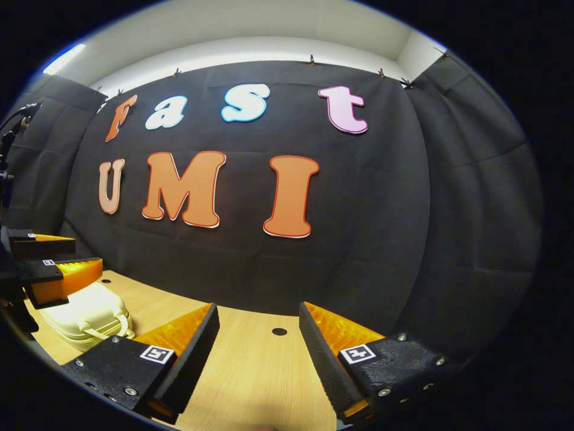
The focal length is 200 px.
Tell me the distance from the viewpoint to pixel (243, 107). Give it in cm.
around 60.6 cm
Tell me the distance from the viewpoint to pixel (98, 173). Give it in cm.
around 59.3 cm
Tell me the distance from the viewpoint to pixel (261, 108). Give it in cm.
around 60.5 cm
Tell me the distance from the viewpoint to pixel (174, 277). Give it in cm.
around 63.9 cm
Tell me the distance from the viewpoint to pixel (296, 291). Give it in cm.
around 63.8 cm
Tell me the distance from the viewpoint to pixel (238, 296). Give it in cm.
around 64.2 cm
